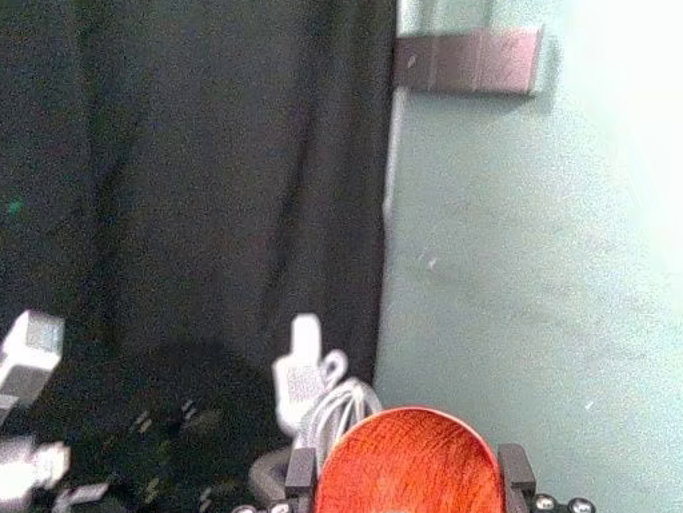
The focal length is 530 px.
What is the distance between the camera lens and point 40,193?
74.0 centimetres

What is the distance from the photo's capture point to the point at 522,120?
0.796 m

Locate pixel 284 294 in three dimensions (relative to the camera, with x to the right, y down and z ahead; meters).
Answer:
(-0.106, 0.072, 0.998)

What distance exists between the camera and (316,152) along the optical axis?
0.939 m

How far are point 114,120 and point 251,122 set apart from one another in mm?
206

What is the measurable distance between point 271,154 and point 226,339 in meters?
0.347

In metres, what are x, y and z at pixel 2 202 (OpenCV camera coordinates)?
(-0.451, -0.071, 0.722)

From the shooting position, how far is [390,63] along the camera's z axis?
91.9 centimetres

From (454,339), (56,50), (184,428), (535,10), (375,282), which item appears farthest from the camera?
(375,282)

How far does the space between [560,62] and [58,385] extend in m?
0.859

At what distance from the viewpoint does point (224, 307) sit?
3.135 feet

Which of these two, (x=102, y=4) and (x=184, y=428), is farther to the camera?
(x=102, y=4)

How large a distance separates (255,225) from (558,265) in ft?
1.659

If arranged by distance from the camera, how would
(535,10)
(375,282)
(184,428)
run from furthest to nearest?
(375,282), (535,10), (184,428)

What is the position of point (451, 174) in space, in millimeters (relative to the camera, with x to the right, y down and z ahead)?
(190, -141, 900)

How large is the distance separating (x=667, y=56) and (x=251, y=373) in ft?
2.447

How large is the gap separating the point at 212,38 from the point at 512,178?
1.657ft

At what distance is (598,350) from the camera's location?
740 millimetres

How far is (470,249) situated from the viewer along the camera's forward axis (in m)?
0.886

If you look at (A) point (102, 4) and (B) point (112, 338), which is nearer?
(A) point (102, 4)

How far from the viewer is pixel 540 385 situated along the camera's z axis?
31.85 inches

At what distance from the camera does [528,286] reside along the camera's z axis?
2.659ft

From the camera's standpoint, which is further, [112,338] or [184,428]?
[112,338]
